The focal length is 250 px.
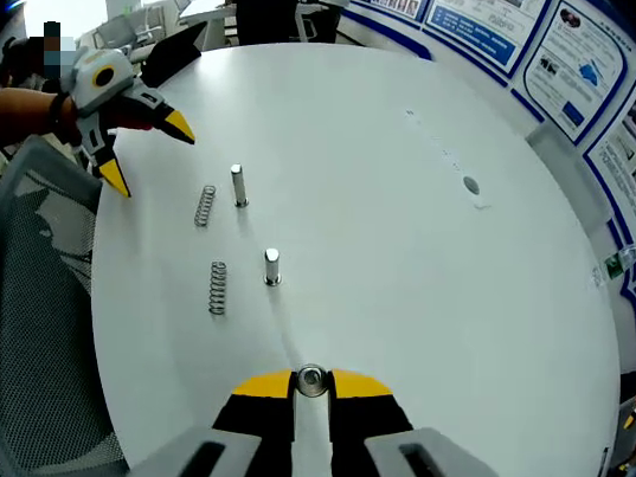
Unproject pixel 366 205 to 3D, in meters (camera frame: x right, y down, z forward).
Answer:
(0.062, -0.042, 0.312)

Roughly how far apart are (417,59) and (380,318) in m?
1.027

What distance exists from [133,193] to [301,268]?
0.254 m

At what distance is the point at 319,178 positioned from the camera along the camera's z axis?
0.323 m

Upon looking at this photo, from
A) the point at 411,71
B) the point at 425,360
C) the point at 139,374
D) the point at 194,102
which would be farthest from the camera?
the point at 411,71

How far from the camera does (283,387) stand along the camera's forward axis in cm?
8.3

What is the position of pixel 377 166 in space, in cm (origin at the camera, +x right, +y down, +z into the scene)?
(8.8, -10.8, 35.4)

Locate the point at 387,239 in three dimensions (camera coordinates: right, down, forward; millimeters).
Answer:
(84, 1, 291)

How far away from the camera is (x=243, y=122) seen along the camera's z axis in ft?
1.197

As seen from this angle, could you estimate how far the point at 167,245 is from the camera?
0.244 meters

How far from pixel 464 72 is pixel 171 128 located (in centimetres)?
250.9

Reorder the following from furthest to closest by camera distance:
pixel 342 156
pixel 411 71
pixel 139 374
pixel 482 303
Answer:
pixel 411 71, pixel 342 156, pixel 482 303, pixel 139 374

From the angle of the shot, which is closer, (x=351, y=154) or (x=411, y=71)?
(x=351, y=154)

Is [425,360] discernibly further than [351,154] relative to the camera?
No

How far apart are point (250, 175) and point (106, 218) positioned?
21.3cm

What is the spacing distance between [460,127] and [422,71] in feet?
1.189

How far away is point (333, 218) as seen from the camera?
0.294 m

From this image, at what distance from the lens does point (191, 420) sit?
0.532ft

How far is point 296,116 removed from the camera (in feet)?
1.280

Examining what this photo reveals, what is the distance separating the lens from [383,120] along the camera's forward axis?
42.9cm

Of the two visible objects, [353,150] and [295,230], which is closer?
[295,230]

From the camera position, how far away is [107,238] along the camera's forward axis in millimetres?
233

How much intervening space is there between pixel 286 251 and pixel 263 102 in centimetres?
30.8
